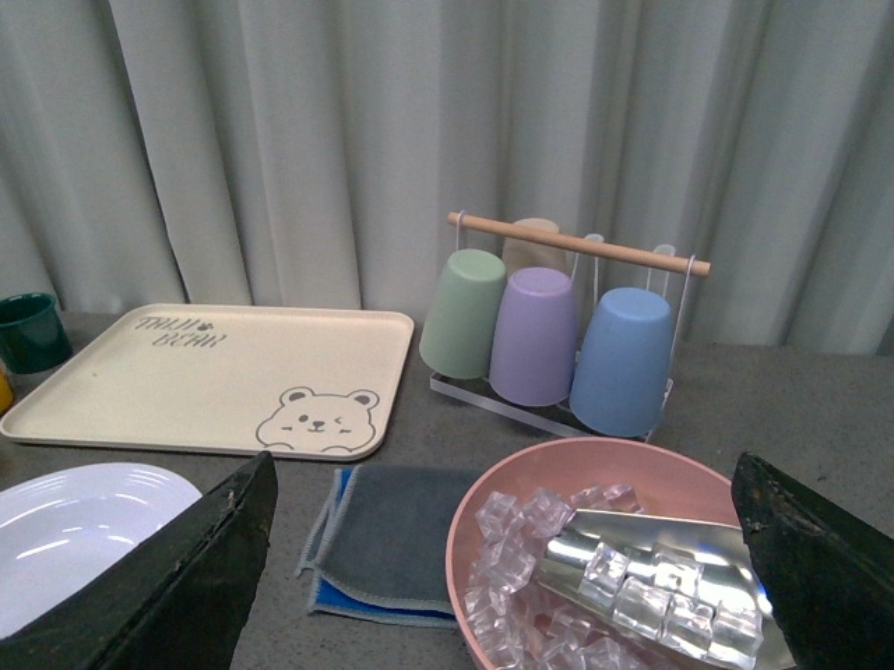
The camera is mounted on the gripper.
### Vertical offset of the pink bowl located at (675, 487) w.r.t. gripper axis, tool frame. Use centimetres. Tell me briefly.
20.3 cm down in the tool frame.

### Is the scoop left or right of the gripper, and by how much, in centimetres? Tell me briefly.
14.0 cm to the right.

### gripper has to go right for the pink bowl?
Yes

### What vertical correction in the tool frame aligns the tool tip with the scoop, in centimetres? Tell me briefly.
Target offset 18.1 cm down.

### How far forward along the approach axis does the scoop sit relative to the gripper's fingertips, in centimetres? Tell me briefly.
Roughly 13.3 cm ahead of the tips.

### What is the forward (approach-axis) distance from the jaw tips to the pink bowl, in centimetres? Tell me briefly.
Around 19.9 cm to go.

